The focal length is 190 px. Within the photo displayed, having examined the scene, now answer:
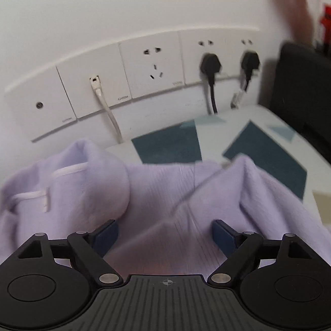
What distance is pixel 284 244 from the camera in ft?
0.23

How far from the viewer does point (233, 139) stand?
0.848ft

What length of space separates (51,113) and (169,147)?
0.602ft

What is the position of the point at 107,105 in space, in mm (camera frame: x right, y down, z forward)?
(-84, -88, 261)

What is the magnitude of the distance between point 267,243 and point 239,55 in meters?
0.31

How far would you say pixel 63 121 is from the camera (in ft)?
0.83

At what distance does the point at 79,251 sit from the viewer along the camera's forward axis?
0.07 m

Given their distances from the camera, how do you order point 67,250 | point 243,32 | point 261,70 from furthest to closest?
1. point 261,70
2. point 243,32
3. point 67,250

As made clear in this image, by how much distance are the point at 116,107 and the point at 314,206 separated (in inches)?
11.95

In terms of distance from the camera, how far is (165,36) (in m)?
0.22

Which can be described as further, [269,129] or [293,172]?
[269,129]

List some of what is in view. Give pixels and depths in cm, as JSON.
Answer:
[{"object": "patterned tabletop", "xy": [276, 152], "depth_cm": 23.1}]

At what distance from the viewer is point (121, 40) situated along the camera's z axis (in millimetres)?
209

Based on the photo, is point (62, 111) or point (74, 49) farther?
point (62, 111)

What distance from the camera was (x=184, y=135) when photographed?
28.5cm

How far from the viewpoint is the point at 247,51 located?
0.27m

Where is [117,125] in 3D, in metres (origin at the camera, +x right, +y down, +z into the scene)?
(-0.073, -0.061, 0.281)

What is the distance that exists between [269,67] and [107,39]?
0.30 m
